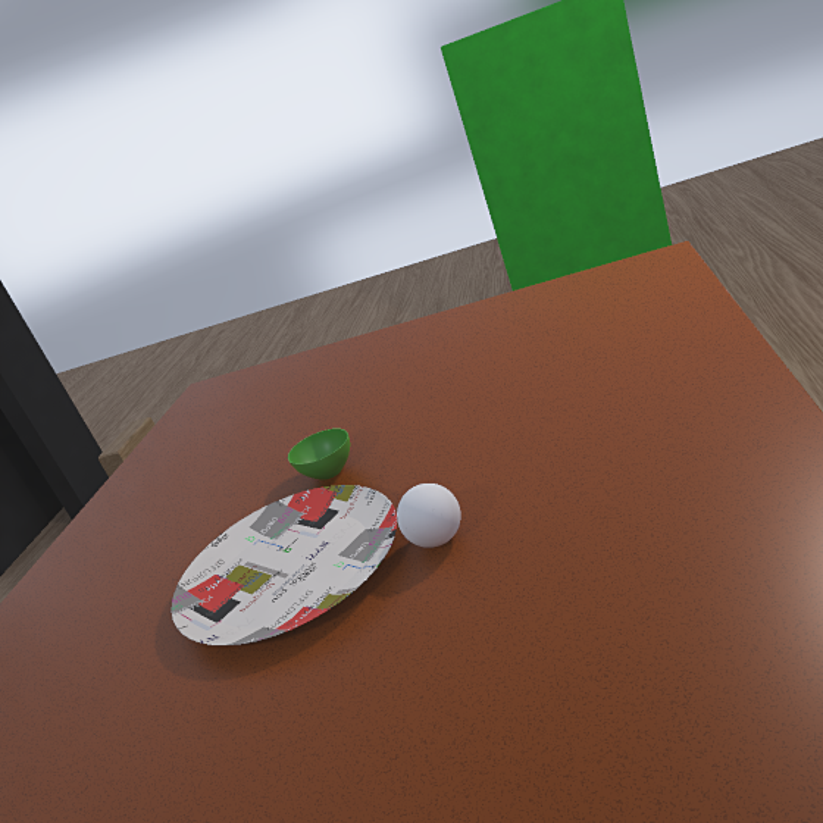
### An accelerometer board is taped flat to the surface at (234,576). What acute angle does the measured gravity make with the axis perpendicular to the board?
0°

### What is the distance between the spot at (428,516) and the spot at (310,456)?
0.33 m

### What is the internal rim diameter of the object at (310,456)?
0.08 m

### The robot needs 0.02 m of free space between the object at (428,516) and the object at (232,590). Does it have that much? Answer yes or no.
no

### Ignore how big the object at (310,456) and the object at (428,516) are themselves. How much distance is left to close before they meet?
0.19 m

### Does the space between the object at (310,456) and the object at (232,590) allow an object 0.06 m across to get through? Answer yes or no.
no

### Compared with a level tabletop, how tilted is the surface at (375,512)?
21°

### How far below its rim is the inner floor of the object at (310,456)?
0.04 m

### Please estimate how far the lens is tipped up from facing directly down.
66°

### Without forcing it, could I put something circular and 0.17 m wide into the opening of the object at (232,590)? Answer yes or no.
yes

